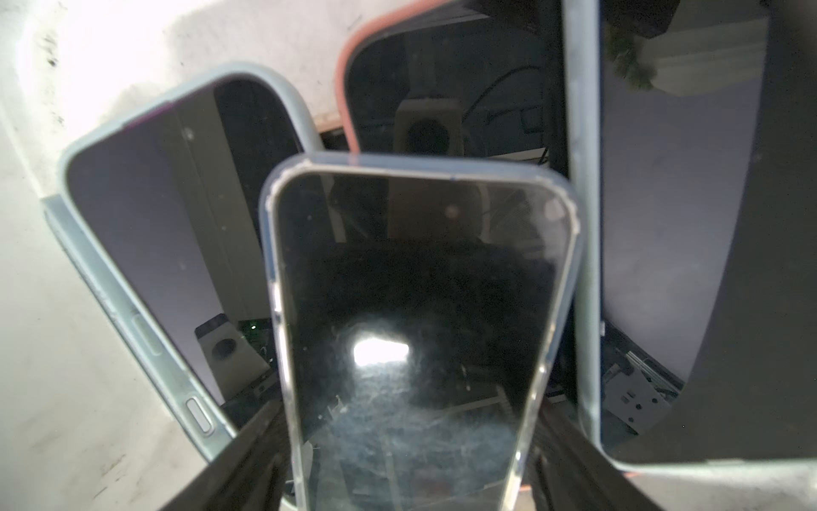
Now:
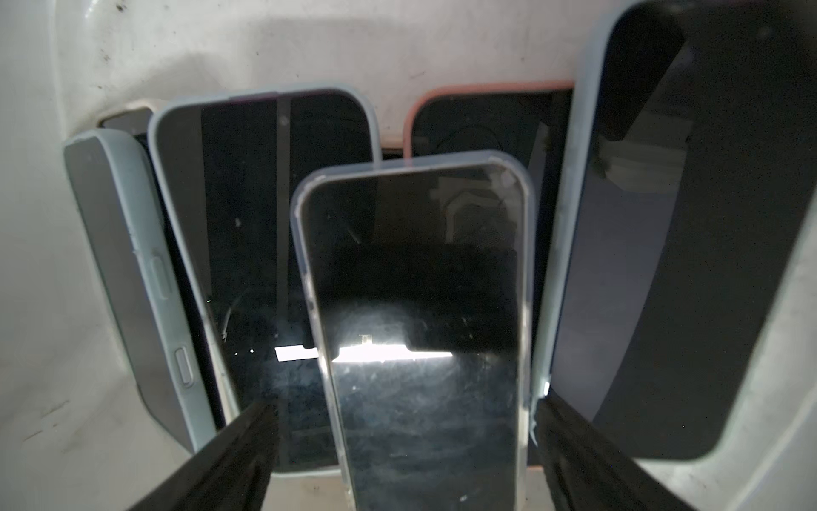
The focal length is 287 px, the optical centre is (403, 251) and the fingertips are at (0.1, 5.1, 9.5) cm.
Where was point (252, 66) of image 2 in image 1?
[181, 80]
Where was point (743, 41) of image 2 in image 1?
out of view
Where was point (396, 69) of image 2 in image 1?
[327, 25]
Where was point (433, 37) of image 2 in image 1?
out of view
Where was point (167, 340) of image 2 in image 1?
[172, 393]
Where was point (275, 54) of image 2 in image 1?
[198, 57]
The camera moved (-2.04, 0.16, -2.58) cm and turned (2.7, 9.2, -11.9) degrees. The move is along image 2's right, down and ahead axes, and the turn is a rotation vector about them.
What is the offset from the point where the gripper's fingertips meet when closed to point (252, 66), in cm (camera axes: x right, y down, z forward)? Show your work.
Match in image 1: (181, 80)
Lens distortion: small
Corrected for the turn = (181, 80) rotated by (-2.7, -9.2, 11.9) degrees = (152, 24)
Shift in x = 152 - 252 = -100 px
Pixels from centre = 152 - 403 = -251 px
Depth = (focal length * move right - pixels from centre * move ahead) / shift = (287 * (-2.04) - (-251) * (-2.58)) / (-100) = (-585.48 - 647.58) / (-100) = -1233.06 / (-100) = 12.3 cm
Right of the camera ≈ -6.5 cm
Down from the camera ≈ -7.4 cm
From the fingertips = (right, down, depth) - fingertips = (-6.5, -7.4, 12.3) - (0.1, 5.1, 9.5) = (-6.6, -12.5, 2.8) cm
Between the fingers? no
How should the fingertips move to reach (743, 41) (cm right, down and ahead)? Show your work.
Match in image 1: out of view, so can't triangulate
Estimated depth ≈ 7.9 cm
Right of the camera ≈ 9.4 cm
Down from the camera ≈ -5.4 cm
From the fingertips = (right, down, depth) - fingertips = (9.4, -5.4, 7.9) - (0.1, 5.1, 9.5) = (9.3, -10.5, -1.6) cm
Between the fingers? no
